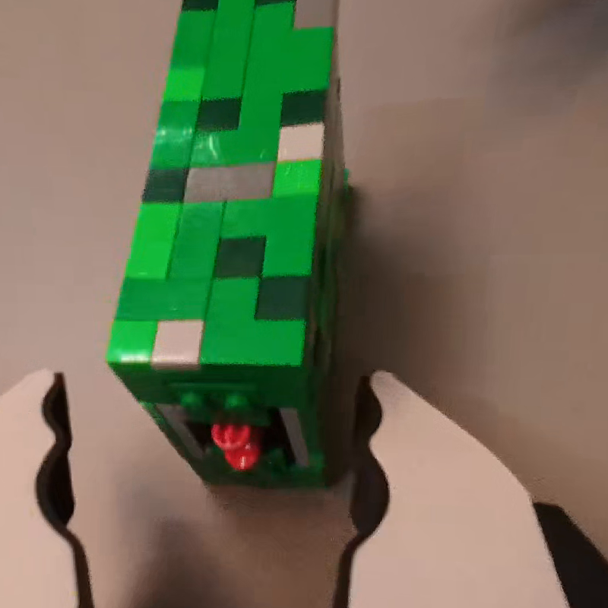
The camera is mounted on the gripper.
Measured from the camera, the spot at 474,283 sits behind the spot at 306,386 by 7.9 cm.
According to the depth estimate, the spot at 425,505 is 9.0 cm from the camera.
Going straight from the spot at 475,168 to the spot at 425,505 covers 13.2 cm.
